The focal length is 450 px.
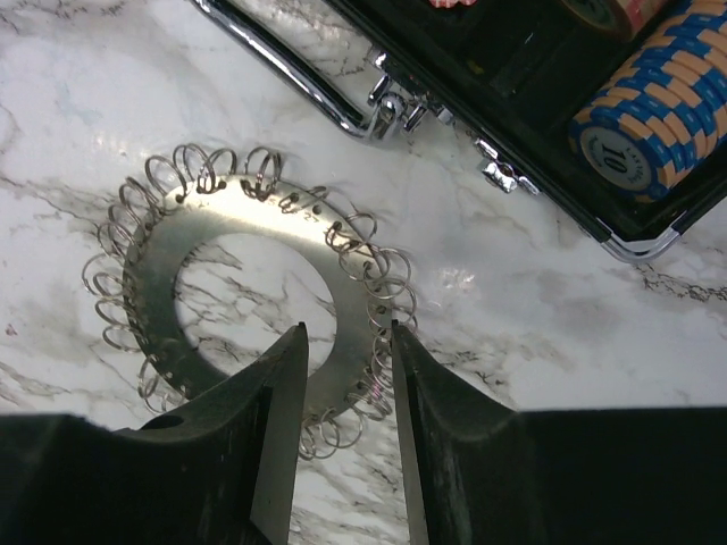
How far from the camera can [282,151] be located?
19.4 centimetres

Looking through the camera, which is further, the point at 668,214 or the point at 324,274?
the point at 324,274

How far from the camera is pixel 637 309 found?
0.197m

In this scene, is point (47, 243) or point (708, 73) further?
point (47, 243)

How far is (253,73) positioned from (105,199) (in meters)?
0.099

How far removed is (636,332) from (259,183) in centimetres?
18.3

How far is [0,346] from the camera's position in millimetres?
261

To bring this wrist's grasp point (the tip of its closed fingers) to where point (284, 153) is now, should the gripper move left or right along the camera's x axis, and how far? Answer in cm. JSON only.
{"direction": "left", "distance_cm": 3.0}

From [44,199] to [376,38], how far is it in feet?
0.616

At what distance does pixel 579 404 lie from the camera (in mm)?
218

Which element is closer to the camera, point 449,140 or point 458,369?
point 449,140

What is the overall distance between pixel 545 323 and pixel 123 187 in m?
0.207

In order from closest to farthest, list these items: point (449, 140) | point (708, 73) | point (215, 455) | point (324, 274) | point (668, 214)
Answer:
point (215, 455) → point (708, 73) → point (668, 214) → point (449, 140) → point (324, 274)

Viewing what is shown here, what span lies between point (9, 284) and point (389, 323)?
211 millimetres

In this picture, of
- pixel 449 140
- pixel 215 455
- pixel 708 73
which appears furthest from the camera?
pixel 449 140

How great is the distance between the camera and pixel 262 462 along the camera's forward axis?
85 mm

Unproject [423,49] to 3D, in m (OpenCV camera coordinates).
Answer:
(0.017, -0.069, 0.136)

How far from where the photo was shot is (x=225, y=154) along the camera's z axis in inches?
7.82

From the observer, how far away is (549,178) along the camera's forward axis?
14.6 centimetres

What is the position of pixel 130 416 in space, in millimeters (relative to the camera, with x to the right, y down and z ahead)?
(-142, 85, 266)

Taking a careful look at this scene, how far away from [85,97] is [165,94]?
3.9 cm

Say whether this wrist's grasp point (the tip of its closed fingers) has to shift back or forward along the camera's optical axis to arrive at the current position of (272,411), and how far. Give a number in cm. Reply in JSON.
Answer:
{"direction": "back", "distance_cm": 5.6}

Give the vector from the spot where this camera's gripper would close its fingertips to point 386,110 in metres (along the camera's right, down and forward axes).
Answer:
(0.013, -0.077, 0.005)

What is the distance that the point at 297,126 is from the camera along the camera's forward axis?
0.190 metres

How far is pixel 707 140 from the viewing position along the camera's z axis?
5.17 inches

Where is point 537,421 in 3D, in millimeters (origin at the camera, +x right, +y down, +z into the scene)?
(13, 11, 34)

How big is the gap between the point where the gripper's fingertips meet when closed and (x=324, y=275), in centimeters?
6.7
